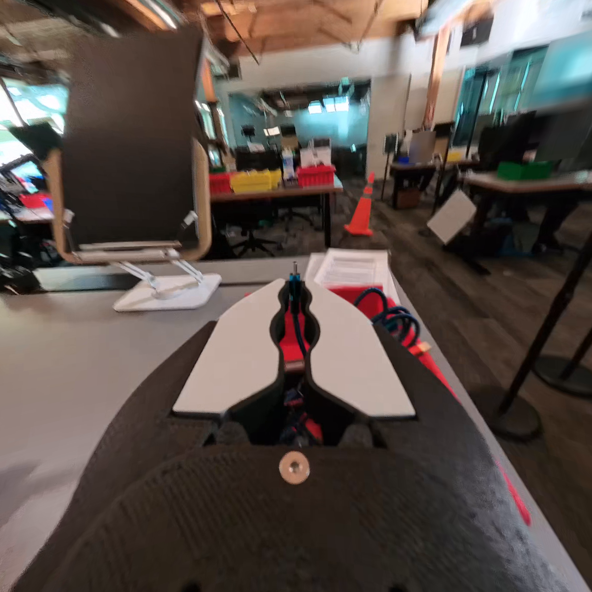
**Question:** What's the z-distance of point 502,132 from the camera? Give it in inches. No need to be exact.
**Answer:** 89

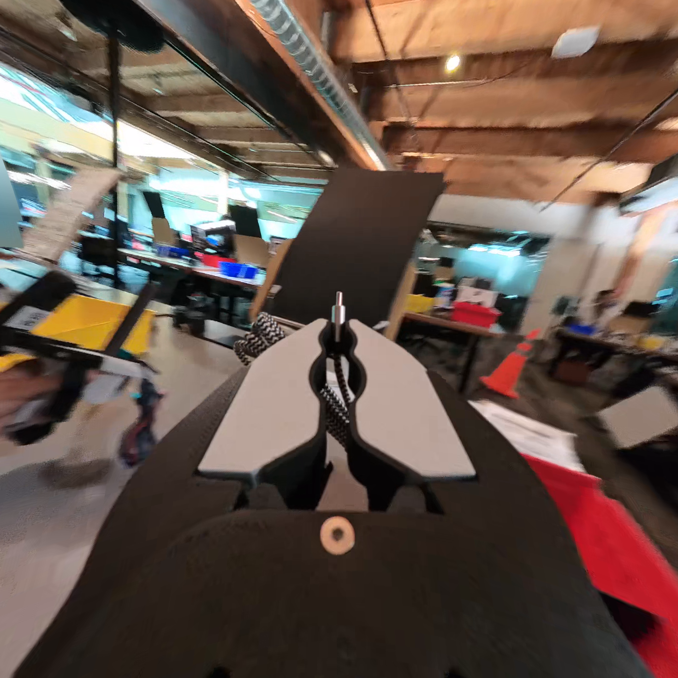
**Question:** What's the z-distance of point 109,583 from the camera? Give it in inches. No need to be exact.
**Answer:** 2

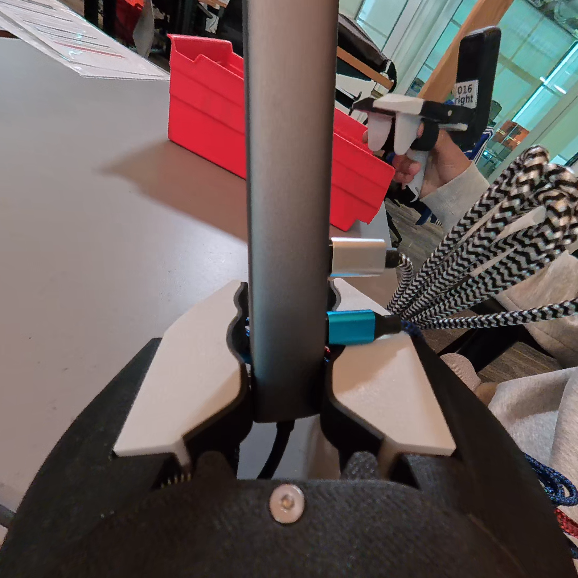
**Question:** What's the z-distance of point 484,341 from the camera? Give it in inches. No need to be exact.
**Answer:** 21

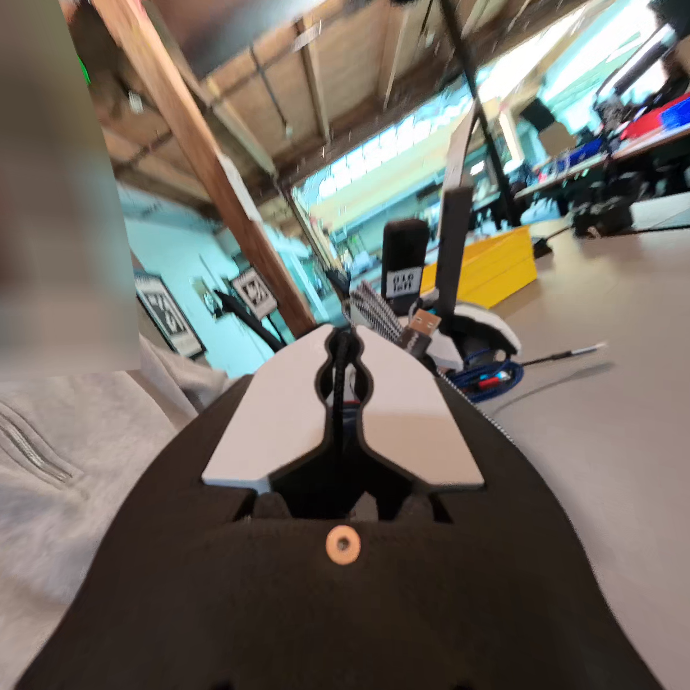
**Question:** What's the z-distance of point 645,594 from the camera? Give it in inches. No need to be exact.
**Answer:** 5

